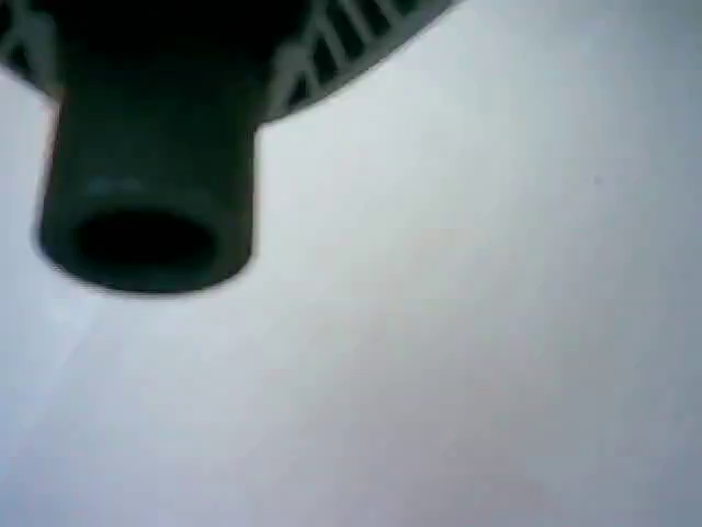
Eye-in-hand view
Distance of the white sheet seen at <494, 331> from the lens in cm? Just the number. -> 28.2
Could you check if the surface at <494, 305> is closer to the camera than 62 centimetres? True or false? -> True.
Does the surface at <612, 473> lie beyond 57 centimetres of the camera? True or false? -> False.
I'd like the distance from the camera to the surface at <488, 503>. Report lengths in cm. Just the number. -> 26.5
I want to know how far the surface at <406, 405> is from the camera. Report lengths in cm. Just the number. -> 26.4
